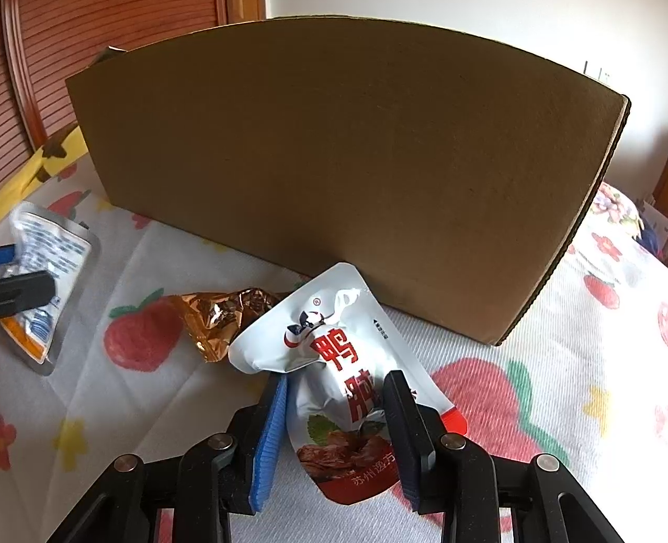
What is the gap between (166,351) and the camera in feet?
0.43

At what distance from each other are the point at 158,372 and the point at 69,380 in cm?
5.7

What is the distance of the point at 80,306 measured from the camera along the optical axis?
0.15 metres

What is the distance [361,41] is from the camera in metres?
0.07

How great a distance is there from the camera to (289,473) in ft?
0.32

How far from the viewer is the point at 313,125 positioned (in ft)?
0.34

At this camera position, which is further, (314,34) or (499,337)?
(499,337)

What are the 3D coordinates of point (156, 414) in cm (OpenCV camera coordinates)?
(-7.5, 5.8, 11.0)

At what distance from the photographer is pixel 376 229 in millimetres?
123

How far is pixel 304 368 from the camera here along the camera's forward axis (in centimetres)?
11.2

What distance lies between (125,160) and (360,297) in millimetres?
171

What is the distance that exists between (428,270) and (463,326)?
3.5cm

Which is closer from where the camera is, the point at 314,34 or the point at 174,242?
the point at 314,34

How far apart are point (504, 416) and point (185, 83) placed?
0.19 m

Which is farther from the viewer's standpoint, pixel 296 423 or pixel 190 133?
pixel 190 133

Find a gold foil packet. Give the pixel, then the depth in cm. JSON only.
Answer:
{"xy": [218, 319], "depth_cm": 12.0}

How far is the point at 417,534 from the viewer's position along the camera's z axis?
0.267 ft

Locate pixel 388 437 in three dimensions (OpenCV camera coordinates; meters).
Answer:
(0.018, 0.055, 0.097)
